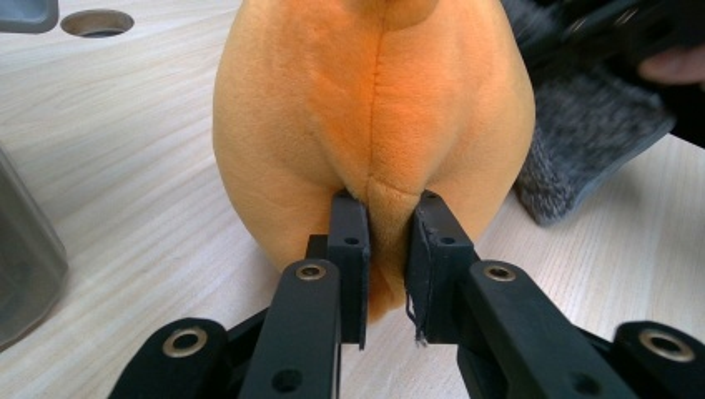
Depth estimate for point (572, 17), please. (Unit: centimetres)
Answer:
Depth: 18.5cm.
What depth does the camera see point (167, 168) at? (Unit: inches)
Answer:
The depth is 7.7in.
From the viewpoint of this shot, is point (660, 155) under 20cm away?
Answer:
No
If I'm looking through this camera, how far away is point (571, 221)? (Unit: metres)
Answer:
I'd say 0.216m.
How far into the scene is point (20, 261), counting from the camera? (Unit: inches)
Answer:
I'd estimate 4.6in.
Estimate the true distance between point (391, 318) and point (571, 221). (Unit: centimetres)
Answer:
Roughly 13.3cm in a straight line.
